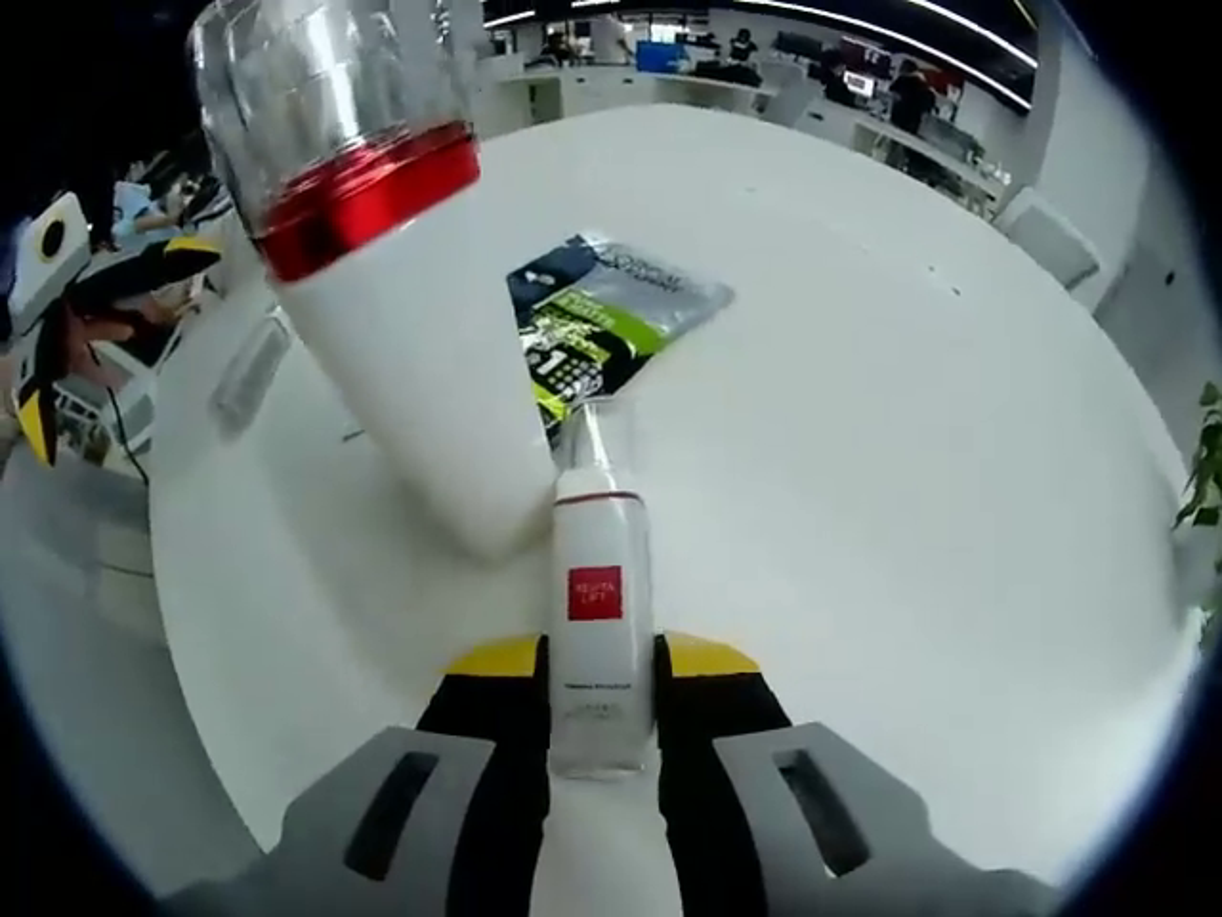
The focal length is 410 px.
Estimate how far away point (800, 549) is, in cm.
13.8
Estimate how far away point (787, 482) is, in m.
0.153
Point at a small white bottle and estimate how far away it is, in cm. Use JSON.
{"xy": [600, 612], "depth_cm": 10.4}
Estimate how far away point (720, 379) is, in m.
0.184
